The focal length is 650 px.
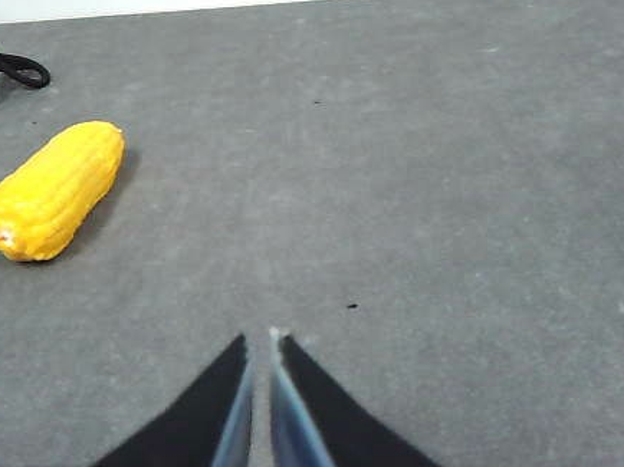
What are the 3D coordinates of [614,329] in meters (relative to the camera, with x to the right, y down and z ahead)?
(0.132, 0.042, 0.295)

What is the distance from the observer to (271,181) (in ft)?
1.337

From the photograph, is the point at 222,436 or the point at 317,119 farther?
the point at 317,119

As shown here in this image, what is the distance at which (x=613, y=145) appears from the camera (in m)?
0.431

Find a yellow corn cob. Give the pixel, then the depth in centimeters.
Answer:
[56, 188], 34.0 centimeters

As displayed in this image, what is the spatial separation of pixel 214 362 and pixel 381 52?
0.522 m

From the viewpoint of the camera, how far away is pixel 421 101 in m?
0.498

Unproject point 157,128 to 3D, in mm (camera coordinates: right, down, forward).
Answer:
(-116, -79, 477)

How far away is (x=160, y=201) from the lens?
392 millimetres

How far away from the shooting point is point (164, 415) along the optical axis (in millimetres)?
92

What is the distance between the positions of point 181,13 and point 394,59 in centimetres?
28.3

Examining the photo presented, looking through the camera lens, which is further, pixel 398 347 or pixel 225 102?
pixel 225 102

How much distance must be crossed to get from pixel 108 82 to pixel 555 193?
14.93 inches

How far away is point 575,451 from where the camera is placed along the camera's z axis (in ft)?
0.805

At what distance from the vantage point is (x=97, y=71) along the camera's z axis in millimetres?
580

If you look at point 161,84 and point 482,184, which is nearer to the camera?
point 482,184

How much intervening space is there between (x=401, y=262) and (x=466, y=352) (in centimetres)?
6.7

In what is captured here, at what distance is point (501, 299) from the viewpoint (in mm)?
313
